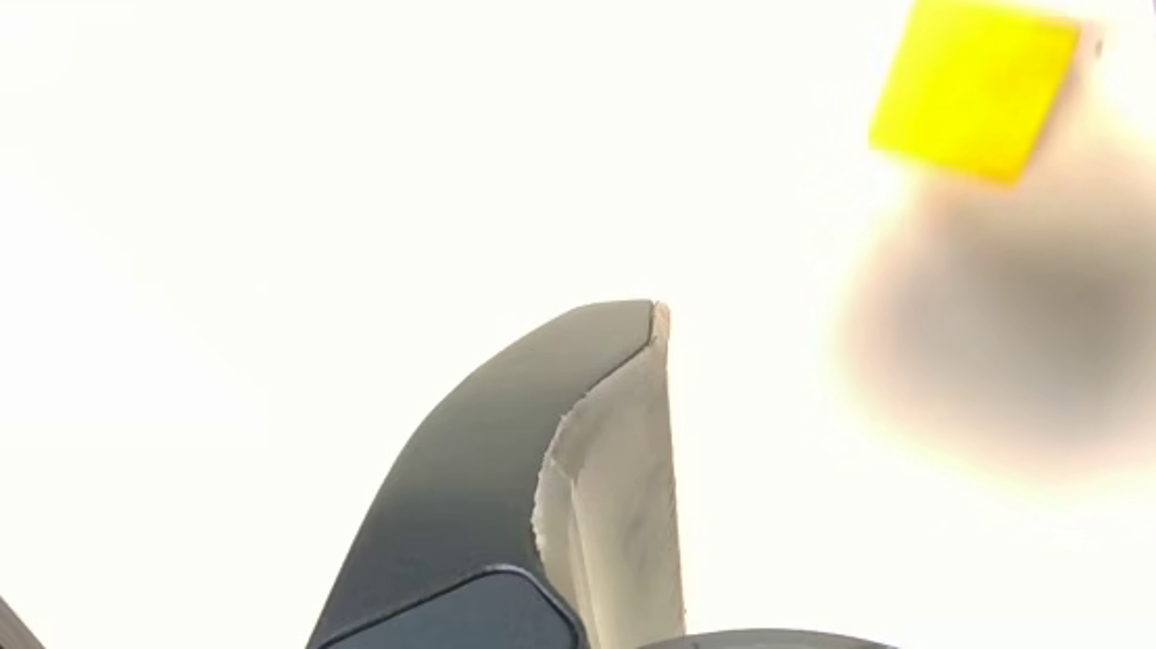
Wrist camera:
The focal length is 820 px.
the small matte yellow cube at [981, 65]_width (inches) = 1.7
